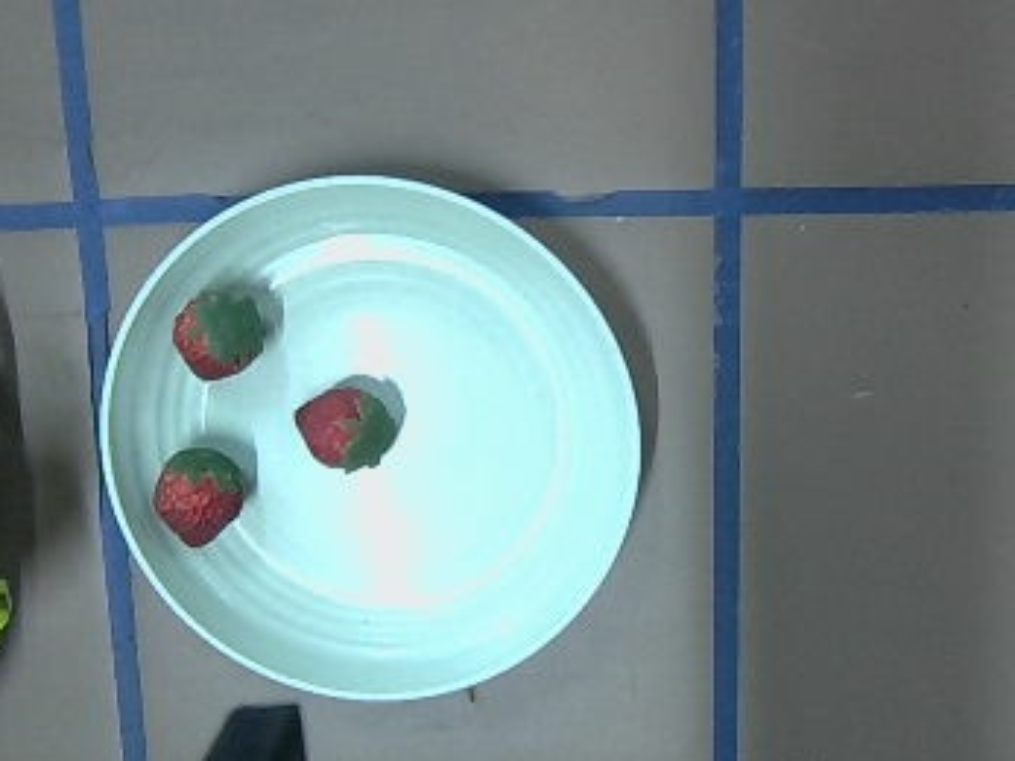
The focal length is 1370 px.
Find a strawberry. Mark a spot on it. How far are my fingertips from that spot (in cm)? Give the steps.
Where the fingertips would meet: at (716, 726), depth ≈ 15.9 cm
Strawberry: at (200, 487), depth ≈ 49.1 cm
Forward = object depth − fingertip depth = 49.1 − 15.9 = 33.2 cm
Right of the fingertips ≈ -16.1 cm
Down from the fingertips ≈ -0.5 cm
Distance = √(forward² + right² + down²) = √(33.2² + (-16.1)² + (-0.5)²) = 36.9 cm
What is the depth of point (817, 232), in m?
0.501
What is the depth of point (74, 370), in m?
0.517
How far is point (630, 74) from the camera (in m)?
0.491
